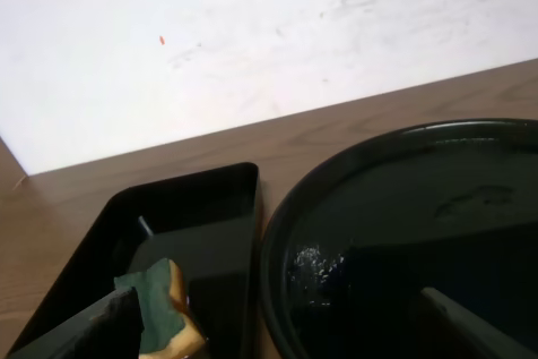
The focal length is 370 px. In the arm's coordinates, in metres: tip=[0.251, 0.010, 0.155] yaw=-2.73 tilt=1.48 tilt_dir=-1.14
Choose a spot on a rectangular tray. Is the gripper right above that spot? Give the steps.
Rectangular tray: at (197, 210)
Spot straight below the gripper: below the image
Offset right in the image ≈ -0.135 m
Offset up in the image ≈ 0.293 m
Image right, in the arm's axes = (cos(yaw), sin(yaw)) = (cos(-2.73), sin(-2.73)) = (-0.916, -0.400)
Image up, in the arm's axes = (-sin(yaw), cos(yaw)) = (0.400, -0.916)
Move = offset right × image right + offset up × image up = -0.135 × (-0.916, -0.400) + 0.293 × (0.400, -0.916) = (0.241, -0.214) m
Target = tip + move = (0.251, 0.010) + (0.241, -0.214) = (0.492, -0.204) m
Length of the move = √(0.241² + (-0.214)²) = 0.322 m
Lined up (within 0.02 m)? 0.322 ≥ 0.02, so no
